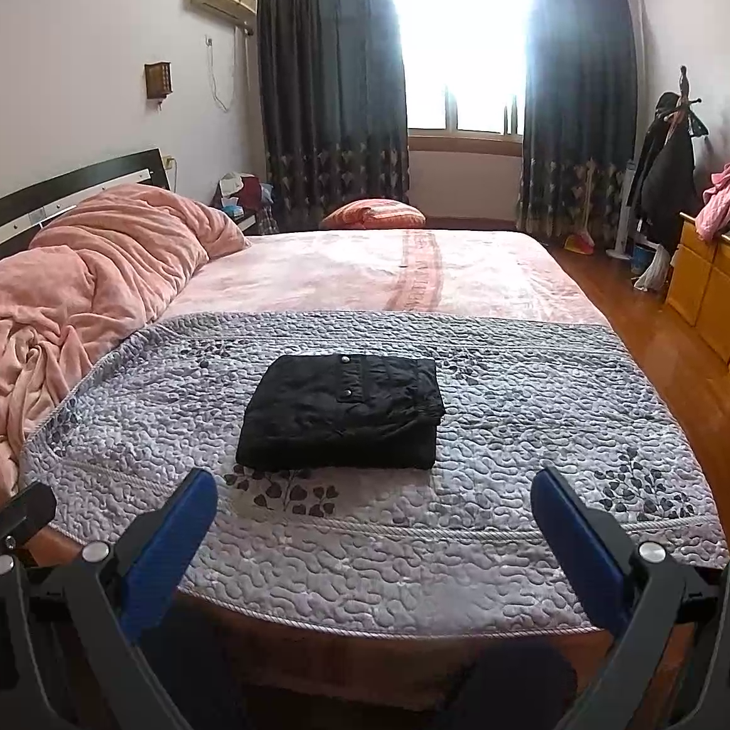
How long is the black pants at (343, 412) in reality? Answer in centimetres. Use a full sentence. The longest visible dimension of the black pants at (343, 412) is 34.3 cm.
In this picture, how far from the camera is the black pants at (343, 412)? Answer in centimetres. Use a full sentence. From the viewpoint of this photo, the black pants at (343, 412) is 61.4 cm away.
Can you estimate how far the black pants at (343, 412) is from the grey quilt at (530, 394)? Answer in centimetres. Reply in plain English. Straight-line distance, the grey quilt at (530, 394) to the black pants at (343, 412): 37.6 cm.
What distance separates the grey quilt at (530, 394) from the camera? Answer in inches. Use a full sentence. In this image, the depth of the grey quilt at (530, 394) is roughly 28.5 in.
